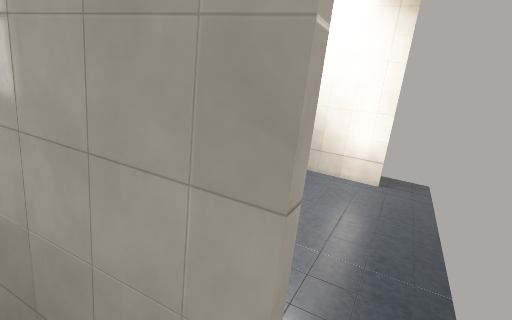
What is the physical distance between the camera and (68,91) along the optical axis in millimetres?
681

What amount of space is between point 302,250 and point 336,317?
1.993ft

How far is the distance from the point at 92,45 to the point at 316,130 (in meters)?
3.553

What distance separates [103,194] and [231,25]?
1.599 feet

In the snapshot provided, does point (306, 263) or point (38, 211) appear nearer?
point (38, 211)

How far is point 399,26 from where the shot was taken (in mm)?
3322

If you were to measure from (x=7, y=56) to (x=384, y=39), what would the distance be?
358.0 centimetres

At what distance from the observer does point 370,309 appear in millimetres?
1579

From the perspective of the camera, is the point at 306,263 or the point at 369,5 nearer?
the point at 306,263

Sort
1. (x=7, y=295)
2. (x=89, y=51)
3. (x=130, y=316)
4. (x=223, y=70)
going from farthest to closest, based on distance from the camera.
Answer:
(x=7, y=295) > (x=130, y=316) > (x=89, y=51) > (x=223, y=70)

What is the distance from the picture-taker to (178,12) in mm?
503

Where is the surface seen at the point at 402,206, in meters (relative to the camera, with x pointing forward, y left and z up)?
(3.149, -1.566, -0.497)

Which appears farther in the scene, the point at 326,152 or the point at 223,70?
the point at 326,152

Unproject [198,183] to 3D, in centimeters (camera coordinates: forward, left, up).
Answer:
(54.9, 10.7, -4.4)

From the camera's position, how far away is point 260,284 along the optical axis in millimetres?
524

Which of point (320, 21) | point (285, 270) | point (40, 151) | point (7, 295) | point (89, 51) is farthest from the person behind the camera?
point (7, 295)

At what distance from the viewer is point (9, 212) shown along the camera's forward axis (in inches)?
36.51

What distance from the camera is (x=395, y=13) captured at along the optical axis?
3.318m

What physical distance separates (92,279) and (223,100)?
62.6 cm

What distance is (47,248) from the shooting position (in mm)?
856

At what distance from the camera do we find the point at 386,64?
344.8 cm

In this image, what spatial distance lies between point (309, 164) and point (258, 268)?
3659 mm

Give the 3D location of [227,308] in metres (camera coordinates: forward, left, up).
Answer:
(0.571, 0.055, -0.288)
